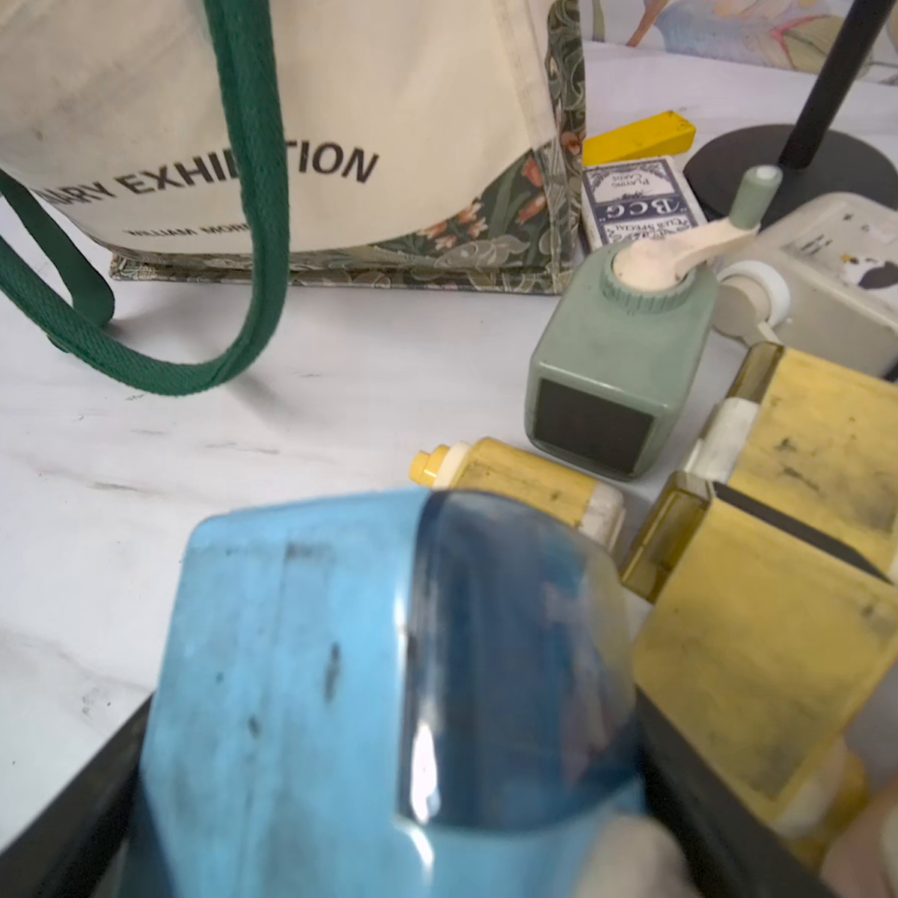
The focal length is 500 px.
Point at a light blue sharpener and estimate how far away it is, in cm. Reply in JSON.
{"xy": [391, 734], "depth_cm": 5.8}
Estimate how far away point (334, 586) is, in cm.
6.8
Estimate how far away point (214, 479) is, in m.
0.28
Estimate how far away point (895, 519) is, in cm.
16.3
